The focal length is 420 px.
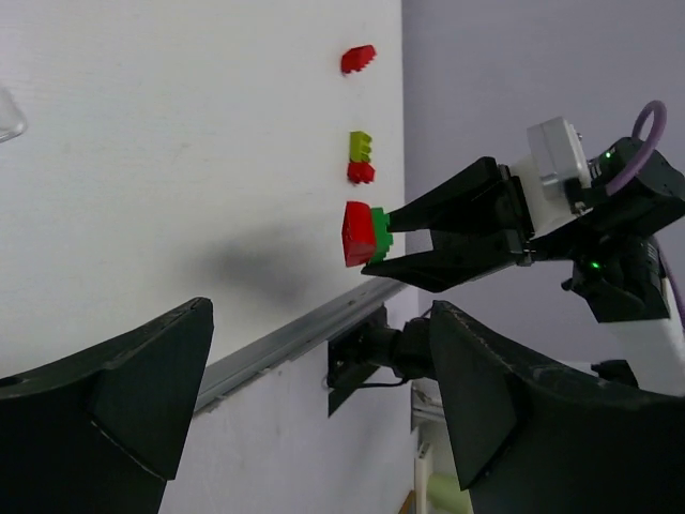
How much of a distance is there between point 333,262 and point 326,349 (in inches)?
4.91

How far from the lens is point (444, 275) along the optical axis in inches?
13.46

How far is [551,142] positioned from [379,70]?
51.1 cm

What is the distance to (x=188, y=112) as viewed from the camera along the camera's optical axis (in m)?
0.369

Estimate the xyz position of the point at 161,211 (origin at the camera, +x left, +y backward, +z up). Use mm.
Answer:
(145, -351, 42)

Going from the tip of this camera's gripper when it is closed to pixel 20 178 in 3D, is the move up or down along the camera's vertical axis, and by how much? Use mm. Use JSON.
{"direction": "up", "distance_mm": 69}

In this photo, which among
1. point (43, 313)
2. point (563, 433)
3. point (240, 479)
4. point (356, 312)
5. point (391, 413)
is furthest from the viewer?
point (391, 413)

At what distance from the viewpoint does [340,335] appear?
2.076ft

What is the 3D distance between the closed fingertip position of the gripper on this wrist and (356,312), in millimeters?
541

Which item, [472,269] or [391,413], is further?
[391,413]

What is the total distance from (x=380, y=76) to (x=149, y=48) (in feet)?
1.523

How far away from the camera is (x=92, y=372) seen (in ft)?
0.266

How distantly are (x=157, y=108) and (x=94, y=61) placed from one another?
0.056 metres

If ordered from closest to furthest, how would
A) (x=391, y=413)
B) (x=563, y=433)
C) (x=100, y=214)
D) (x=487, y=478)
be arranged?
1. (x=563, y=433)
2. (x=487, y=478)
3. (x=100, y=214)
4. (x=391, y=413)

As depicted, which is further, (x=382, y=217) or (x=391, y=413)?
(x=391, y=413)

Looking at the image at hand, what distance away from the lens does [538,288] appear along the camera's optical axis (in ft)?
2.678

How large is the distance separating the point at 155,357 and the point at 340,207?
530 mm

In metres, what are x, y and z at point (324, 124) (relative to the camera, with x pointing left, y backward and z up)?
(0.013, -0.566, 0.184)

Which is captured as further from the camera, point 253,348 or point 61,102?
point 253,348

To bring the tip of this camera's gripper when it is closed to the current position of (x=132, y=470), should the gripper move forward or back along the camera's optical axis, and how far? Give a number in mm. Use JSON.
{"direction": "back", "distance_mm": 57}

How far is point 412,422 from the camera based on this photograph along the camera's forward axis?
983 millimetres

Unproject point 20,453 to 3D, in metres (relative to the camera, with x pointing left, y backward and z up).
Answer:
(0.046, -0.060, -0.028)

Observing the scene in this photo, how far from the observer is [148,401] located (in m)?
0.099

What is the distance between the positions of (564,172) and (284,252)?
12.73 inches

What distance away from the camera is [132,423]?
0.301 feet

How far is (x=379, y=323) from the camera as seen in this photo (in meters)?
0.745

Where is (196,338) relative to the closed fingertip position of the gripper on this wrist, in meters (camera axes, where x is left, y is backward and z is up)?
(0.038, 0.017, -0.008)
